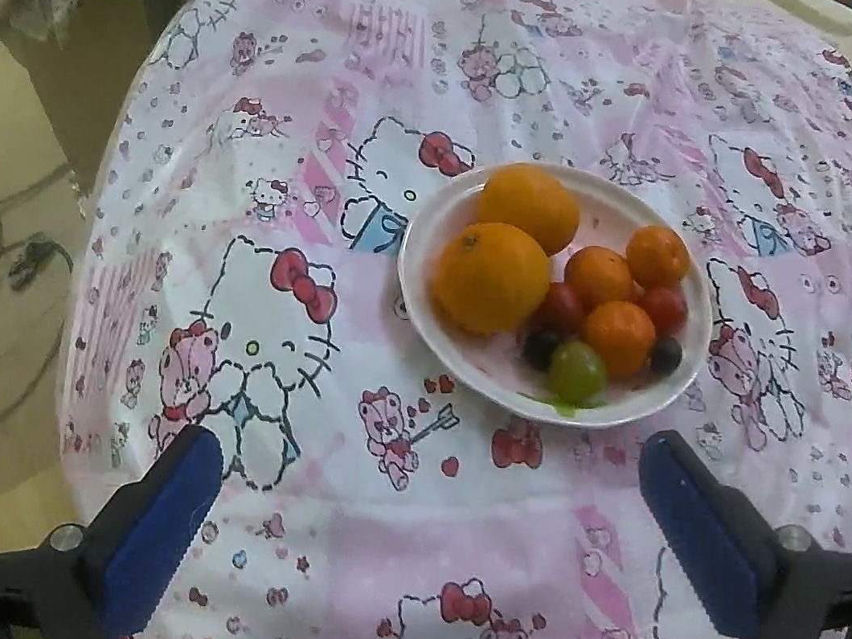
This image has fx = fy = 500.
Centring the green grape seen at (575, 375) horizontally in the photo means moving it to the left.
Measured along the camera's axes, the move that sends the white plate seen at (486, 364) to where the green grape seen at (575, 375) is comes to 45 mm to the right, 4 mm down and 17 mm back.
